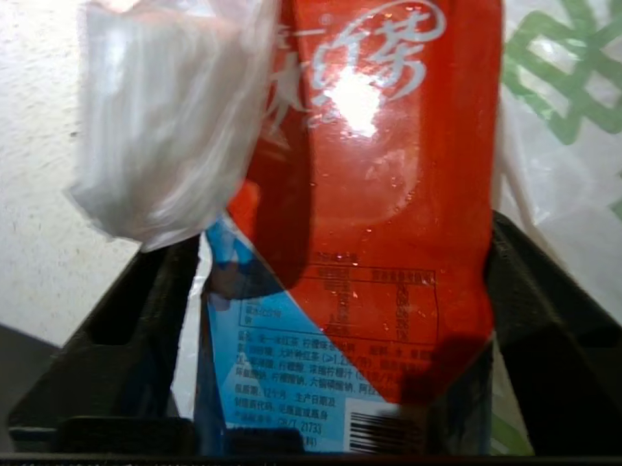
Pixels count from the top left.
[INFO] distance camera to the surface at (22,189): 13.6 in
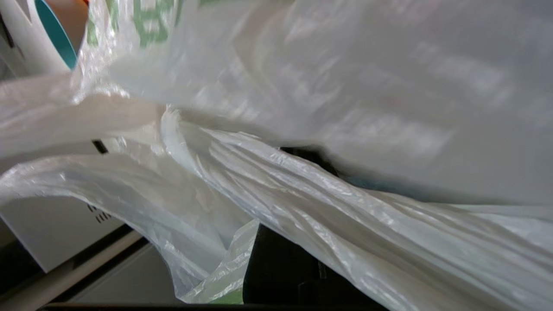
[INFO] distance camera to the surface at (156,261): 30.2 in
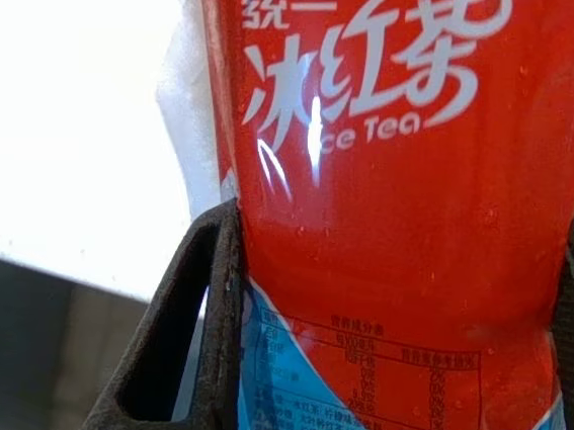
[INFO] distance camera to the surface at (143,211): 11.8 in
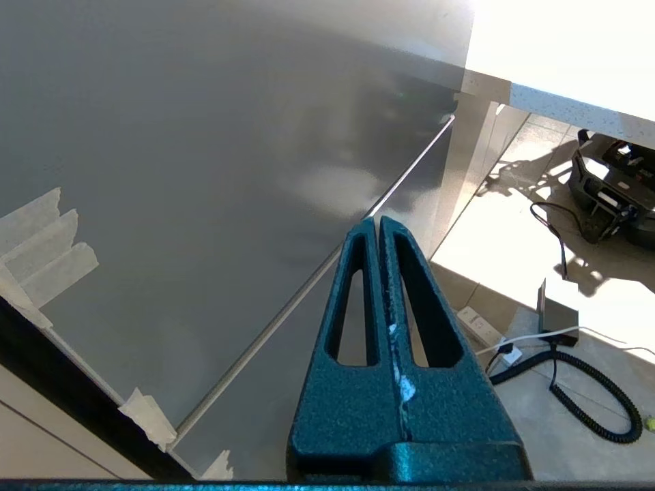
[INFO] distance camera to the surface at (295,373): 23.0 in
